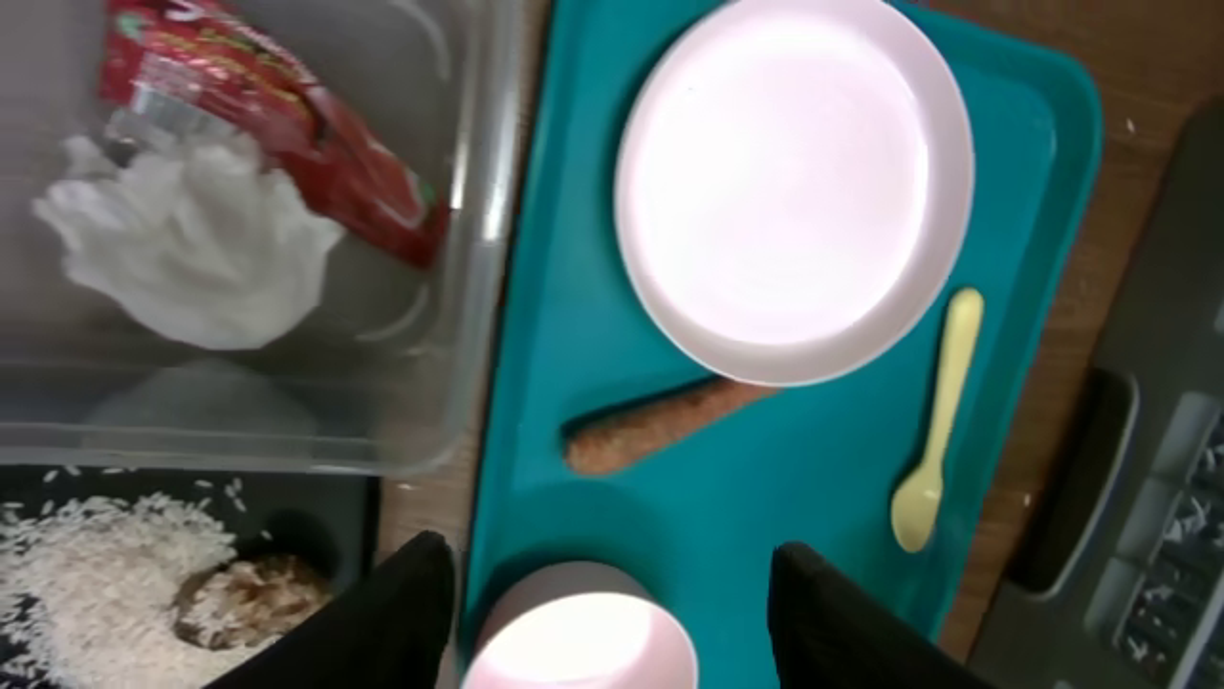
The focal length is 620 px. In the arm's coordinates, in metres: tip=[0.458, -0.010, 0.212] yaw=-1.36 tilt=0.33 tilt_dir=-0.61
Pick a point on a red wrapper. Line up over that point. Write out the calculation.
Red wrapper: pixel (270, 104)
Where the gripper would land: (503, 317)
Error right in the image ≈ -0.088 m
Error up in the image ≈ 0.090 m
Image right, in the arm's axes = (cos(yaw), sin(yaw)) = (cos(-1.36), sin(-1.36)) = (0.209, -0.978)
Image up, in the arm's axes = (-sin(yaw), cos(yaw)) = (0.978, 0.209)
Move = error right * image right + error up * image up = -0.088 * (0.209, -0.978) + 0.090 * (0.978, 0.209) = (0.070, 0.105) m
Target = tip + move = (0.458, -0.010) + (0.070, 0.105) = (0.528, 0.095) m
Distance to move = sqrt(0.070^2 + 0.105^2) = 0.126 m
Lined up before moving (within 0.02 m)? 0.126 >= 0.02, so no
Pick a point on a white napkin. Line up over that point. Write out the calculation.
White napkin: pixel (194, 238)
Where the gripper would land: (503, 317)
Error right in the image ≈ -0.112 m
Error up in the image ≈ 0.040 m
Image right, in the arm's axes = (cos(yaw), sin(yaw)) = (cos(-1.36), sin(-1.36)) = (0.209, -0.978)
Image up, in the arm's axes = (-sin(yaw), cos(yaw)) = (0.978, 0.209)
Move = error right * image right + error up * image up = -0.112 * (0.209, -0.978) + 0.040 * (0.978, 0.209) = (0.016, 0.118) m
Target = tip + move = (0.458, -0.010) + (0.016, 0.118) = (0.474, 0.108) m
Distance to move = sqrt(0.016^2 + 0.118^2) = 0.119 m
Lined up before moving (within 0.02 m)? 0.119 >= 0.02, so no
